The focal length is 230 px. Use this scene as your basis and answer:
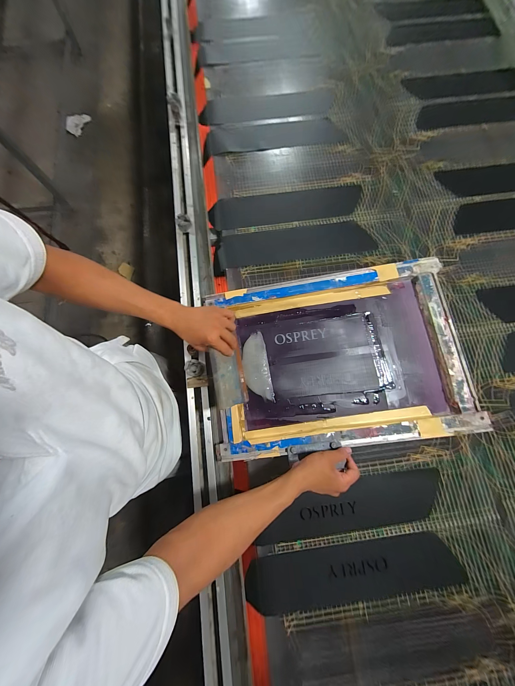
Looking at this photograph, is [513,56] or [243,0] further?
[243,0]

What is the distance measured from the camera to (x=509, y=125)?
745 mm

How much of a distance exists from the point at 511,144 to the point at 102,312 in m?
1.92

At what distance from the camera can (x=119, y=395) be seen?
1.204 ft

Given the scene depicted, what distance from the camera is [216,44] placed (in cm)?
82.9

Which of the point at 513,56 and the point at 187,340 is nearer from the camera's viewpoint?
the point at 187,340

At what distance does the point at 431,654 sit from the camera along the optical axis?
0.44 meters

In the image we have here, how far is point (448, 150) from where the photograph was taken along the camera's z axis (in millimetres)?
708

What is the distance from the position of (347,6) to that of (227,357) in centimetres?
145.6

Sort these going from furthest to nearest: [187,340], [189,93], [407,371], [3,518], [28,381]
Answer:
[189,93], [407,371], [187,340], [28,381], [3,518]

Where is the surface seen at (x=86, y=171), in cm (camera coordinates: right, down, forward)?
(-118.3, -118.9, 156.4)

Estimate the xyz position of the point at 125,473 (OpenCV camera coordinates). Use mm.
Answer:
(-191, 189, 327)

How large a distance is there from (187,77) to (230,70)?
6.11 inches

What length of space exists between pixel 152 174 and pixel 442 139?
1.72m

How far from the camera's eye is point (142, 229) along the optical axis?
5.119 ft

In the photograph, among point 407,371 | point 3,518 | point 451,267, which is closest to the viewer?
point 3,518

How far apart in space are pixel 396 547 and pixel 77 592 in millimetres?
597

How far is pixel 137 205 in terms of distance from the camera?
5.278 feet

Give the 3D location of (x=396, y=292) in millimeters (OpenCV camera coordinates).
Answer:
(345, -125, 561)

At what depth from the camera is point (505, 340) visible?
23.04 inches

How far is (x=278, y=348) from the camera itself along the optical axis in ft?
1.85

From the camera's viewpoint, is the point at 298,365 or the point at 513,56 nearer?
the point at 298,365

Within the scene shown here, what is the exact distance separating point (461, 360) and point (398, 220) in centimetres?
43.9
